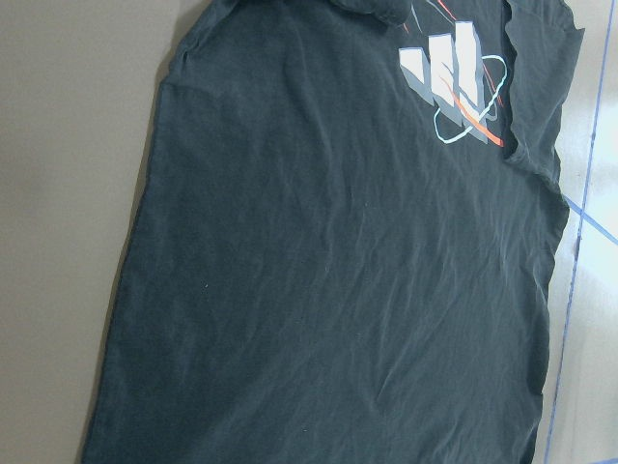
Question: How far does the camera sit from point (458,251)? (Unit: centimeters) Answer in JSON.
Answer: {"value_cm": 46.8}

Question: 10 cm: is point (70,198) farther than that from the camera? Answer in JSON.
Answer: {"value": true}

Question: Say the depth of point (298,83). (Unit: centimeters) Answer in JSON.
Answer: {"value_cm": 32.6}

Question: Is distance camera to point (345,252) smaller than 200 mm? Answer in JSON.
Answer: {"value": false}

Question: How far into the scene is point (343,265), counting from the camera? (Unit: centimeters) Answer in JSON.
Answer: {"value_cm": 36.2}

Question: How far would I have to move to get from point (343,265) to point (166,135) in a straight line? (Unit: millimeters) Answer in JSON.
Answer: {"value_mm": 169}

